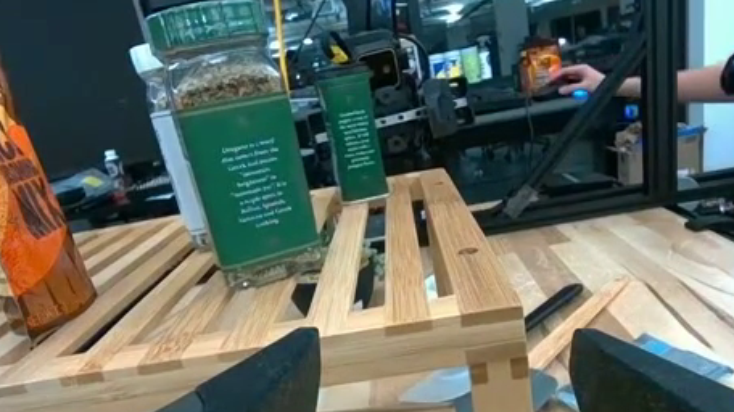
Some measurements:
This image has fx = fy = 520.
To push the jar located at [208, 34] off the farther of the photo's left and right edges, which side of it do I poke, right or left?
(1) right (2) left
(2) left
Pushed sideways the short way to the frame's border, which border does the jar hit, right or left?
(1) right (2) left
(2) left
